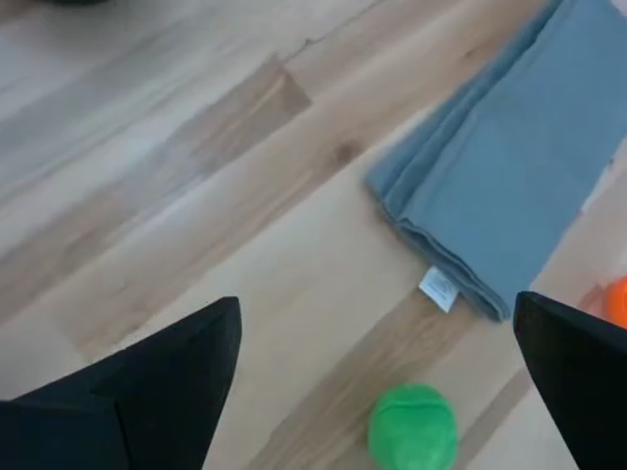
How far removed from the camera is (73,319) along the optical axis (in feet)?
0.752

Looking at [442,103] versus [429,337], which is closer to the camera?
[429,337]

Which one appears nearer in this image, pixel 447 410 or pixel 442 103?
pixel 447 410

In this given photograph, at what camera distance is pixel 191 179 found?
250mm

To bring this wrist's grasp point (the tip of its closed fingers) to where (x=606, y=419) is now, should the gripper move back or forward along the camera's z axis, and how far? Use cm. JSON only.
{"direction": "back", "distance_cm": 3.8}

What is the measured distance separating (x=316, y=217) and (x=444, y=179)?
0.268 feet

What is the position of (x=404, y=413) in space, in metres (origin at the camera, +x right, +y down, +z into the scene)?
(0.048, 0.094, 0.220)

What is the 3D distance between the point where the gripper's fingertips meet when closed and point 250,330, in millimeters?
151

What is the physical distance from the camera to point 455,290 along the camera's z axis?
269 millimetres

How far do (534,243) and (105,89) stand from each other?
0.923ft

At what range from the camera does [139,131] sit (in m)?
0.248

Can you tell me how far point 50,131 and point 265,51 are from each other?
0.132 meters

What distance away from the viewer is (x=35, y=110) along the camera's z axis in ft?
0.783

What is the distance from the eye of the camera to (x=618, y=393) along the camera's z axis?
68mm

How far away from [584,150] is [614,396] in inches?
10.92

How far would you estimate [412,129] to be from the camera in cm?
28.3

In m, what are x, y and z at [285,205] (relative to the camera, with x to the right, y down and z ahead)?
(-0.017, -0.018, 0.259)

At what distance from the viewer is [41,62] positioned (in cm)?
24.2

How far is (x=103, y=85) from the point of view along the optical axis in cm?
24.7

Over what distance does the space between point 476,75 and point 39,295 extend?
12.05 inches

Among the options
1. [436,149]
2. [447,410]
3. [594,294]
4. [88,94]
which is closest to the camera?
[447,410]

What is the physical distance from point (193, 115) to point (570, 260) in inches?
10.79

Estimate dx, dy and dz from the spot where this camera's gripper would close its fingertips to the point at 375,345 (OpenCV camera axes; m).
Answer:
(0.022, 0.048, 0.150)

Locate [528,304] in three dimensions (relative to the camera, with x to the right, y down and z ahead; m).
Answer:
(0.051, 0.016, 0.096)

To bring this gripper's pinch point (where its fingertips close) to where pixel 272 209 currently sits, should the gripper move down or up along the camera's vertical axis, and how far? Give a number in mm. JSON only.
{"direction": "up", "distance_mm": 36}

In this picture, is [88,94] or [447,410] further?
[88,94]

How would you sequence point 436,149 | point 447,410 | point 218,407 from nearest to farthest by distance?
point 218,407, point 447,410, point 436,149
